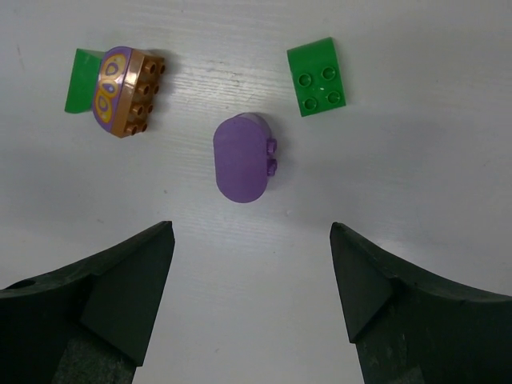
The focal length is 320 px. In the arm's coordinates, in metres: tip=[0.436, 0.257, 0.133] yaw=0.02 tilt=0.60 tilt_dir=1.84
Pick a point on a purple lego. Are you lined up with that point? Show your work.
Purple lego: pixel (244, 144)
Where the gripper would land, going straight down: (280, 173)
Offset right in the picture: about -0.022 m
Offset up in the picture: about 0.027 m
Picture right, in the arm's axes = (cos(yaw), sin(yaw)) = (cos(0.02), sin(0.02)) = (1.000, 0.020)
Picture up, in the arm's axes = (-sin(yaw), cos(yaw)) = (-0.020, 1.000)
Move = offset right * picture right + offset up * picture up = -0.022 * (1.000, 0.020) + 0.027 * (-0.020, 1.000) = (-0.023, 0.027) m
New position = tip + move = (0.436, 0.257) + (-0.023, 0.027) = (0.413, 0.284) m
Length of the move = sqrt((-0.023)^2 + 0.027^2) = 0.035 m
Lined up (within 0.02 m)? 0.035 >= 0.02, so no
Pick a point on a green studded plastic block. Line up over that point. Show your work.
Green studded plastic block: pixel (314, 62)
Where the gripper would land, going straight down: (280, 173)
Offset right in the picture: about 0.024 m
Offset up in the picture: about 0.083 m
Picture right, in the arm's axes = (cos(yaw), sin(yaw)) = (cos(0.02), sin(0.02)) = (1.000, 0.020)
Picture up, in the arm's axes = (-sin(yaw), cos(yaw)) = (-0.020, 1.000)
Move = offset right * picture right + offset up * picture up = 0.024 * (1.000, 0.020) + 0.083 * (-0.020, 1.000) = (0.022, 0.083) m
New position = tip + move = (0.436, 0.257) + (0.022, 0.083) = (0.458, 0.340) m
Length of the move = sqrt(0.022^2 + 0.083^2) = 0.086 m
Lined up already (within 0.02 m)? 0.086 >= 0.02, so no
